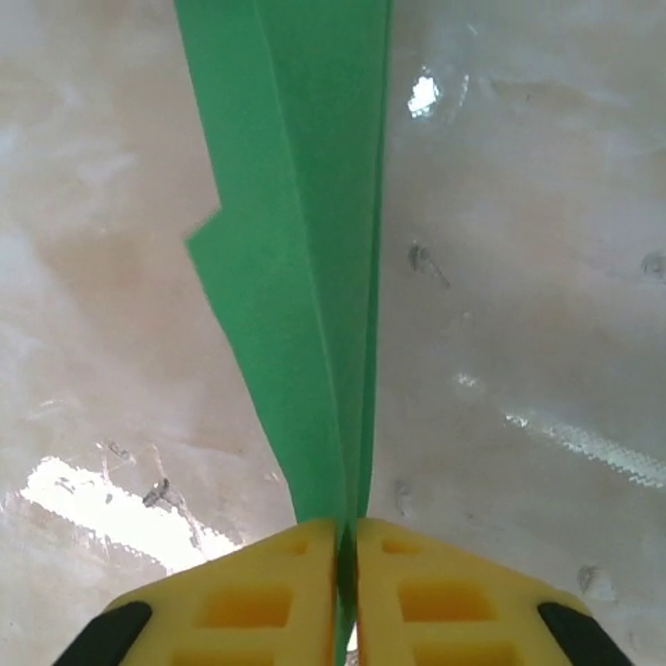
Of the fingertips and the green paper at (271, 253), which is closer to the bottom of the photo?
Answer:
the fingertips
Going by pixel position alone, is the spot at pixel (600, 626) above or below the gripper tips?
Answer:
below
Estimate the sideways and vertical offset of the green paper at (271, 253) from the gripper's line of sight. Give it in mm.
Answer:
left 17; up 37
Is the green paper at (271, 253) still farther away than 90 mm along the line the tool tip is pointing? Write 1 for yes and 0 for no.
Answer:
0
